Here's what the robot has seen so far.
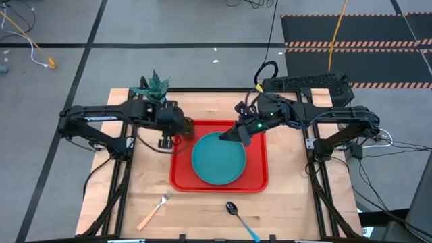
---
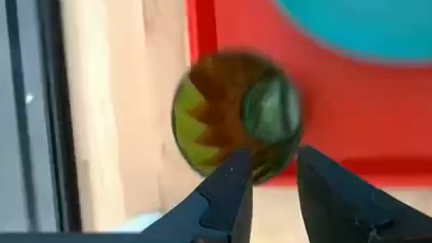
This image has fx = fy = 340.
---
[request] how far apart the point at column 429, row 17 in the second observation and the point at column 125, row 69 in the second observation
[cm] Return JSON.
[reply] {"result_cm": 30.0}
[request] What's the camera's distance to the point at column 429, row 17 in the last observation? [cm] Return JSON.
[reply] {"result_cm": 25.2}
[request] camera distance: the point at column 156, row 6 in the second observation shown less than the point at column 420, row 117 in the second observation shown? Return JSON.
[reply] {"result": false}
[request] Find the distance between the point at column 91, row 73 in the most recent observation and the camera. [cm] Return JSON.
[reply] {"result_cm": 40.6}
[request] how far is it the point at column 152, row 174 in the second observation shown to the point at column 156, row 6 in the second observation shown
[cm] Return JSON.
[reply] {"result_cm": 18.1}
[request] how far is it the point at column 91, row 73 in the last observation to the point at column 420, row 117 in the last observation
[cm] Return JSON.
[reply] {"result_cm": 34.6}
